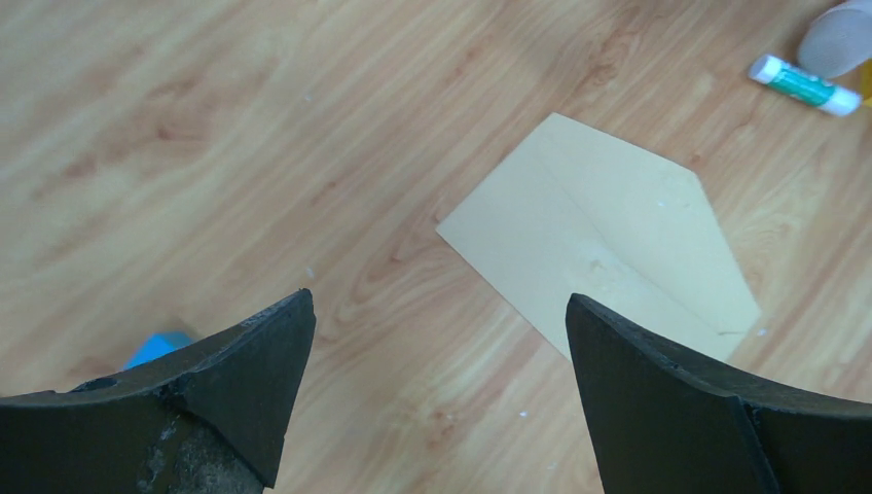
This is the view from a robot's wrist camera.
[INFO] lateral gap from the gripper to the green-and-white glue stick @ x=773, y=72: Right 26.1 cm.
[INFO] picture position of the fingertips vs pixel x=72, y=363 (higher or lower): Higher.
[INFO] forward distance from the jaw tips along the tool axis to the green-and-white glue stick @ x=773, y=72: 24.8 cm.
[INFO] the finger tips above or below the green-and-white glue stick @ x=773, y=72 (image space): Below.
